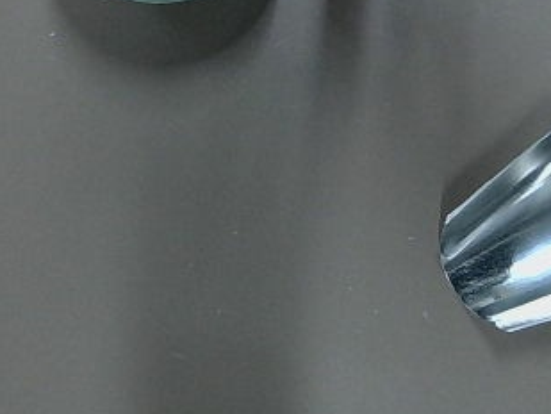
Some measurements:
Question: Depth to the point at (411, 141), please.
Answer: 0.465m.

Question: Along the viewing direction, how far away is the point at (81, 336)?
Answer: 0.475m.

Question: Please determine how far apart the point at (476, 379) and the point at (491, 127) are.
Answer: 0.140m.

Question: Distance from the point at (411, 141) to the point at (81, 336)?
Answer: 0.215m.

